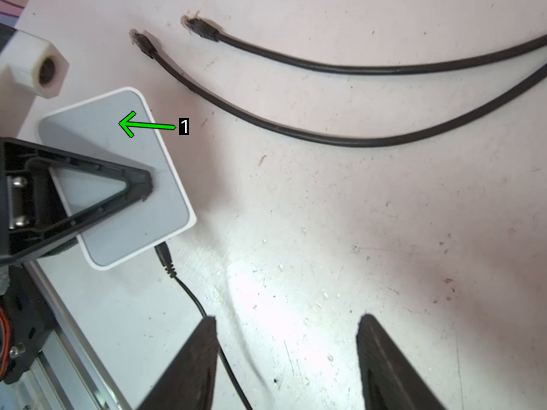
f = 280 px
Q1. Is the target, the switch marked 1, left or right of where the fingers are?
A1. left

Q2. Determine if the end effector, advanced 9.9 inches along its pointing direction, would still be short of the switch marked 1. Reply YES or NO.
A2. NO

